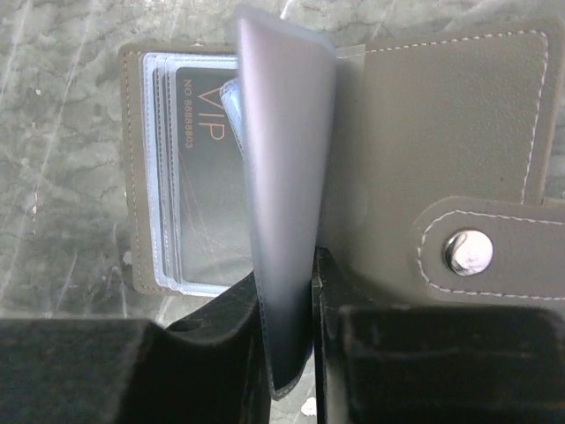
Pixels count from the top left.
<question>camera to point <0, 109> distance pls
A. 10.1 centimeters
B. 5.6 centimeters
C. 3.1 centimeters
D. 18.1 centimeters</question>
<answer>D</answer>
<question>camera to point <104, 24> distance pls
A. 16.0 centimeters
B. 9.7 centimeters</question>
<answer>A</answer>
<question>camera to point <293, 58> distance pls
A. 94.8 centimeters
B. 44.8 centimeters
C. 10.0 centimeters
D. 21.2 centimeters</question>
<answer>C</answer>
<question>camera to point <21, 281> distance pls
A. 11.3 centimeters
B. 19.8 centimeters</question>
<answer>B</answer>
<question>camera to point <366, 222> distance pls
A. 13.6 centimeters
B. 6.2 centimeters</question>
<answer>A</answer>
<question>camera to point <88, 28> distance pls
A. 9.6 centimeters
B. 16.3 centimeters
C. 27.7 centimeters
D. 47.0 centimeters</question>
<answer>B</answer>
